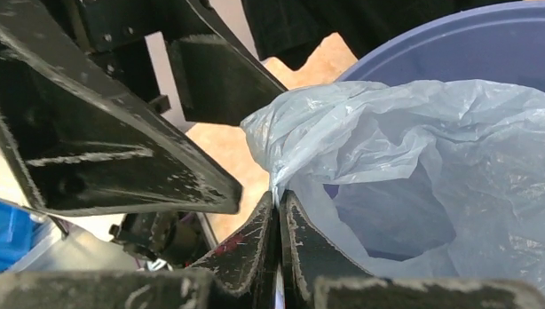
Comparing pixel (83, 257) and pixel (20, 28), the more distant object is pixel (83, 257).
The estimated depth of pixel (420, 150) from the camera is 171 mm.
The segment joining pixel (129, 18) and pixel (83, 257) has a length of 697 mm.
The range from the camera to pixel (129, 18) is 185 mm.
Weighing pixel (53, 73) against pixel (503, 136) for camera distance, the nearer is pixel (53, 73).
